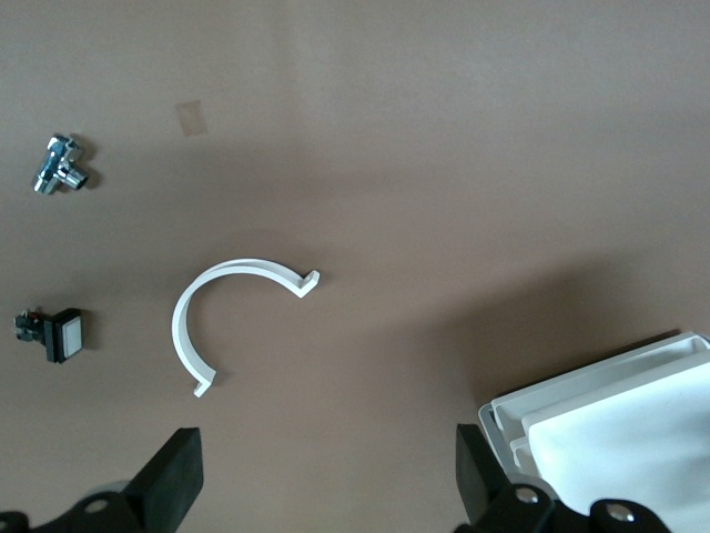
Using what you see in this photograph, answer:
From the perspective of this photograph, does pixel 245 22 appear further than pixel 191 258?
No

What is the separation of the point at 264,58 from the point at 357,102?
0.302 ft

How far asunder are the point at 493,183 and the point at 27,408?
0.585 m

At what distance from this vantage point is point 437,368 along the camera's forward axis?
1.680ft

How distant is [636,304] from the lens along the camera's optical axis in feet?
1.630

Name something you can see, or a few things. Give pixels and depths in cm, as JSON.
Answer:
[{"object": "square white switch", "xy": [56, 334], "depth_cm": 43.7}, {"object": "small metal fitting", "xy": [61, 166], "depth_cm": 39.4}, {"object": "white curved clip", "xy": [181, 320], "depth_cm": 46.1}]

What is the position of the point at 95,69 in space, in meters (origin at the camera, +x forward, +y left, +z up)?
(0.380, 0.234, 0.180)

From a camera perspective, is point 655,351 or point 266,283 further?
point 655,351

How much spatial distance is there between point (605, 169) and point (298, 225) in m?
0.319

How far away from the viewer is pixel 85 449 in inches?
20.71

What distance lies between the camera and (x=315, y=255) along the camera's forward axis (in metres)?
0.454

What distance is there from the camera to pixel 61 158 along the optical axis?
0.393 metres

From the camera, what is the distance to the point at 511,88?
0.405 m

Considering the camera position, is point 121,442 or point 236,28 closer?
point 236,28

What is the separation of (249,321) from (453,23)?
0.358m

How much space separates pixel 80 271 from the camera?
44.6cm

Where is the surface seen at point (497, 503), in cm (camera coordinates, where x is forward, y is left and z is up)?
(10.2, -3.3, -5.6)

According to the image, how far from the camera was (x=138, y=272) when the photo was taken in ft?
1.474
